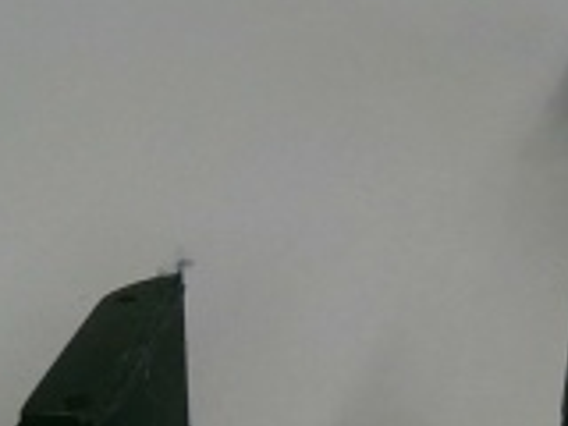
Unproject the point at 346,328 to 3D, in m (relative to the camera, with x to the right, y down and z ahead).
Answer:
(0.016, 0.030, 0.197)

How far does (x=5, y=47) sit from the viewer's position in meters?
0.270

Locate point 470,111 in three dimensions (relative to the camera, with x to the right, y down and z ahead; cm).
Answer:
(6.6, -3.6, 27.6)

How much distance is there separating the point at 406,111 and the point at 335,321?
0.328 feet

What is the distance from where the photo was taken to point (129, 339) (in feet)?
0.274

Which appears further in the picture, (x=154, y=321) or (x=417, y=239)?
(x=417, y=239)

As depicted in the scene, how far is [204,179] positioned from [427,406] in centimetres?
9.6

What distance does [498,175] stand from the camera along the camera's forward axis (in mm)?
251

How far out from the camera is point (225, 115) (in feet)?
0.841

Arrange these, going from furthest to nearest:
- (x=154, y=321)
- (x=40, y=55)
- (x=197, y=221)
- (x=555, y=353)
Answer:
1. (x=40, y=55)
2. (x=197, y=221)
3. (x=555, y=353)
4. (x=154, y=321)

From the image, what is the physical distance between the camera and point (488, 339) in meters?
0.199

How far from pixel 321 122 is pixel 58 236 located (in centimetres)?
9.6

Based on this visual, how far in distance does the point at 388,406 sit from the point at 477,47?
0.177m

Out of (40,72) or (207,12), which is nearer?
(40,72)

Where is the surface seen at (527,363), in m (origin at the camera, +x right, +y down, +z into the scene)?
(0.063, 0.039, 0.195)

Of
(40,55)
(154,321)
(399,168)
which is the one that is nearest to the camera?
(154,321)

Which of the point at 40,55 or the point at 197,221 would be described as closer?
the point at 197,221

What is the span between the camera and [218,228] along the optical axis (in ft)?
0.714

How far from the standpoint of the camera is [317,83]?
277 mm

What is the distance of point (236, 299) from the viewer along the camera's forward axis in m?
0.199

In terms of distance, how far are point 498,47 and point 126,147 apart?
158 mm

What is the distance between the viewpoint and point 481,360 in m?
0.194

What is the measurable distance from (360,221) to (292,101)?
0.060 m
